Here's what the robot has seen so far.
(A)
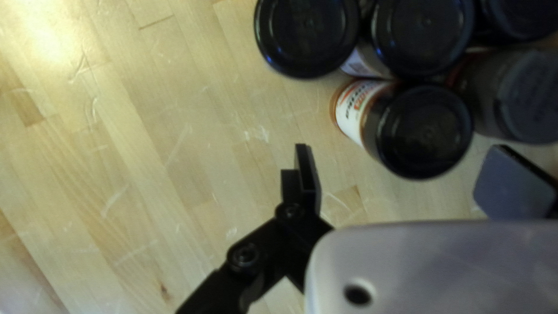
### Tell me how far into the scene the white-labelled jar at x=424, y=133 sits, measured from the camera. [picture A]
~5.3 inches

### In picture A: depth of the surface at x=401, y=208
~10.3 inches

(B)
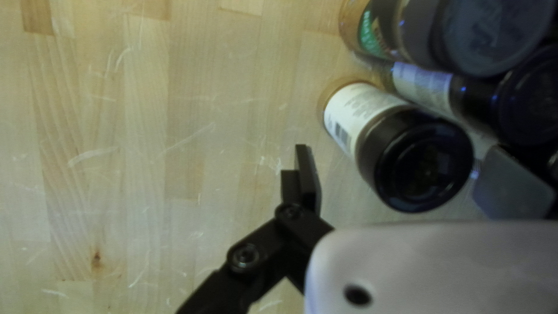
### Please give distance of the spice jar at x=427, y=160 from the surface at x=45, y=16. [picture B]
~8.9 inches

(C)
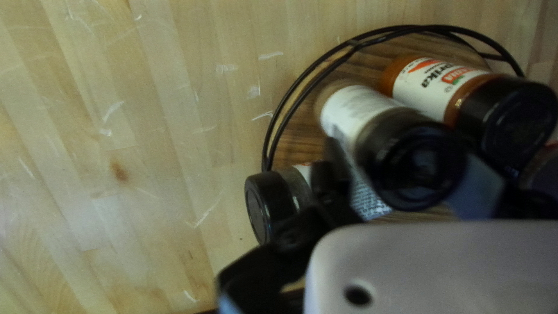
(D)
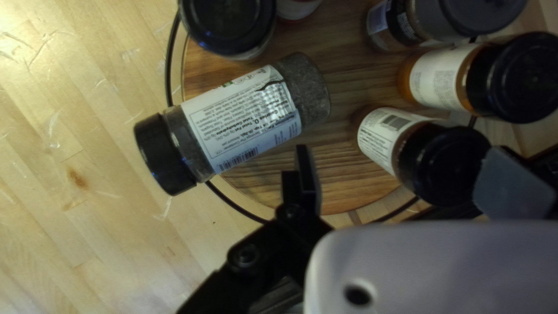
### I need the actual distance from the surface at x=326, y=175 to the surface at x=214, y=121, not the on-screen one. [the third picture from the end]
~3.9 inches

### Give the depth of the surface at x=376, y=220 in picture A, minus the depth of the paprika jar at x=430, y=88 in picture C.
3.1 inches

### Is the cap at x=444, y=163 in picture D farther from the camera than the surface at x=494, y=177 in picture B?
Yes

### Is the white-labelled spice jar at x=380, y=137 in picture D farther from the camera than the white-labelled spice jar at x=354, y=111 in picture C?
Yes

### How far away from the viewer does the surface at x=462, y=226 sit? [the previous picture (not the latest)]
~3.1 inches

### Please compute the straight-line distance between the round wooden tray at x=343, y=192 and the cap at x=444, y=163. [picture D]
~4.6 inches

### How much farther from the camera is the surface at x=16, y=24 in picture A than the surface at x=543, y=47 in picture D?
2.9 inches

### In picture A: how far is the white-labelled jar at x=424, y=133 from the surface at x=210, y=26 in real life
~6.5 inches

